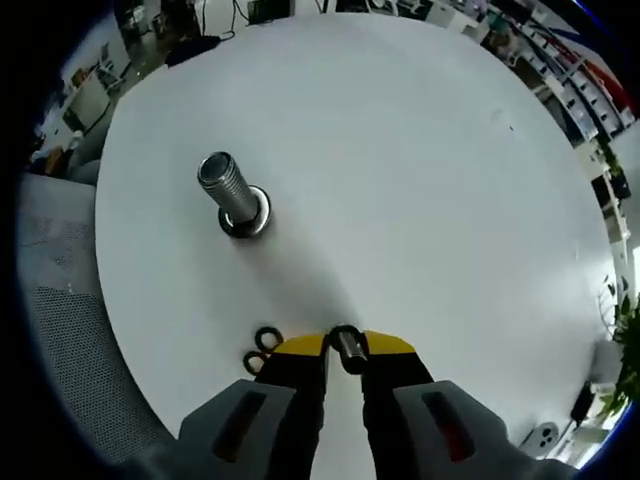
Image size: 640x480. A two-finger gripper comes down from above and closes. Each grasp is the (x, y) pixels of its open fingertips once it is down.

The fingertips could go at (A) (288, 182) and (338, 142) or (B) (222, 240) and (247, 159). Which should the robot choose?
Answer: B

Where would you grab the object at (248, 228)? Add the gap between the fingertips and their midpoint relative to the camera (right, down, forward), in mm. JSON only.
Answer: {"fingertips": [[207, 223], [264, 177]], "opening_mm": 41, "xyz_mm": [-54, -22, 106]}

